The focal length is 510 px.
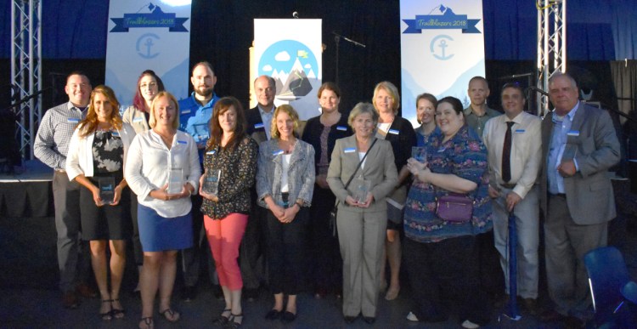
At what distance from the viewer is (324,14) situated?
7.94 metres

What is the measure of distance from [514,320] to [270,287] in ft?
5.42

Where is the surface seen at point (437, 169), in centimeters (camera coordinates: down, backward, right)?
(3, -316, 74)

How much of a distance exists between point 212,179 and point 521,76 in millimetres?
5223

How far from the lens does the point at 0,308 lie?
361 cm

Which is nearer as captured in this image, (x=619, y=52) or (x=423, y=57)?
(x=423, y=57)

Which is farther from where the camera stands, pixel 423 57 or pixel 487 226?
pixel 423 57

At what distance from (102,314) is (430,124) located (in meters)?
2.68

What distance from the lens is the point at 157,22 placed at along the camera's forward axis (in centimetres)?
685

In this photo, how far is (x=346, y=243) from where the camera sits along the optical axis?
3.38 m

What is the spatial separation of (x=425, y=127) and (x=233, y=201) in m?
1.59

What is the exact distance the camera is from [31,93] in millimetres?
6539

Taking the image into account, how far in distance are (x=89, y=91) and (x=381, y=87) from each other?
216cm

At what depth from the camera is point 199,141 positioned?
3.80 meters

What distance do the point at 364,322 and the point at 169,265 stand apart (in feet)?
4.39

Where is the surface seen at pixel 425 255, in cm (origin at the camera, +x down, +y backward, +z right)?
(59, -330, 69)

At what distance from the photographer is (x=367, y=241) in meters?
3.36

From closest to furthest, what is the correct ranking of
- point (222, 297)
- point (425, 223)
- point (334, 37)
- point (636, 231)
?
point (425, 223), point (222, 297), point (636, 231), point (334, 37)

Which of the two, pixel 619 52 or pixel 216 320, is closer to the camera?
pixel 216 320

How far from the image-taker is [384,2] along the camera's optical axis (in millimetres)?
7938

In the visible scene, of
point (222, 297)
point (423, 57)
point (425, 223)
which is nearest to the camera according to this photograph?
point (425, 223)

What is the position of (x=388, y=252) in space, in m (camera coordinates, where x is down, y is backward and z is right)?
(0.67, -3.90, 0.53)

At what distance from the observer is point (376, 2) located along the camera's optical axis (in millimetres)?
7902
